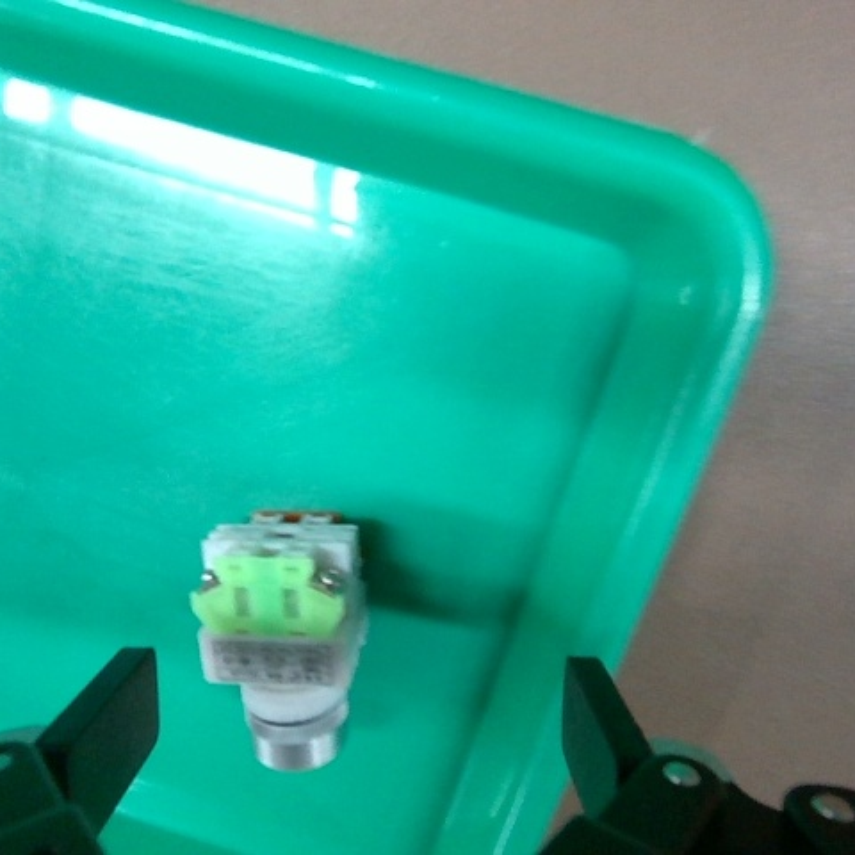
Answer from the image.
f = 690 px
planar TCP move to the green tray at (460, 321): Right 0.9 inches; up 3.5 inches
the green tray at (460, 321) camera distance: 6.7 inches
